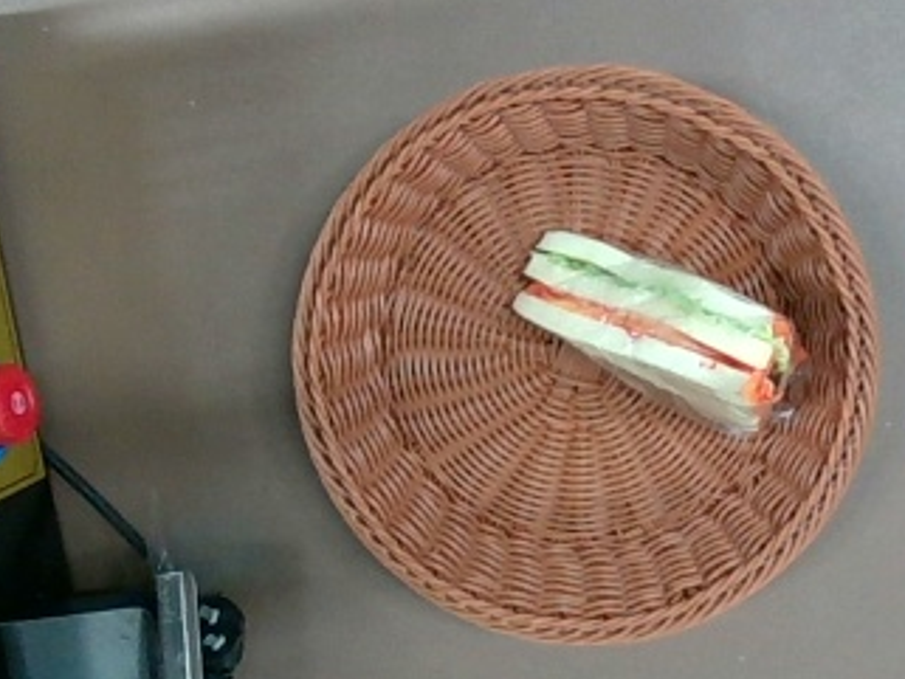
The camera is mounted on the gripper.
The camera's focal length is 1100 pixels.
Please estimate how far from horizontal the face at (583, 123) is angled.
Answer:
57 degrees.
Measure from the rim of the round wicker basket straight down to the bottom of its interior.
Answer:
4.4 centimetres.
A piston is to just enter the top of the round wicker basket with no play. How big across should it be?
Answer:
27.5 centimetres.
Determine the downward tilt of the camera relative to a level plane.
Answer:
80 degrees.
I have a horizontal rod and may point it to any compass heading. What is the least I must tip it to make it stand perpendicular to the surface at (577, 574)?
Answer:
42 degrees.
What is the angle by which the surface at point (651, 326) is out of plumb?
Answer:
45 degrees.
